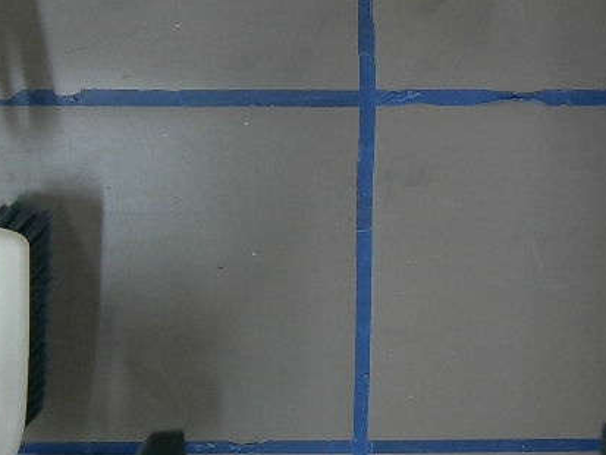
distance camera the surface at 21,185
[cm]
It's roughly 43.7 centimetres from the lens.
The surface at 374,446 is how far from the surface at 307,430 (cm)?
Around 4.8 centimetres.
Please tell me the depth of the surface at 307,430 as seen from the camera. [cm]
The camera is 47.5 centimetres from the surface at 307,430.
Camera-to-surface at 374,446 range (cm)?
Around 47.7 centimetres.
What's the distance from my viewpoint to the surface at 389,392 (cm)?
Close to 46.6 centimetres.
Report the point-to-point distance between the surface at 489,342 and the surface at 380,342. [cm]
Just about 7.3 centimetres.
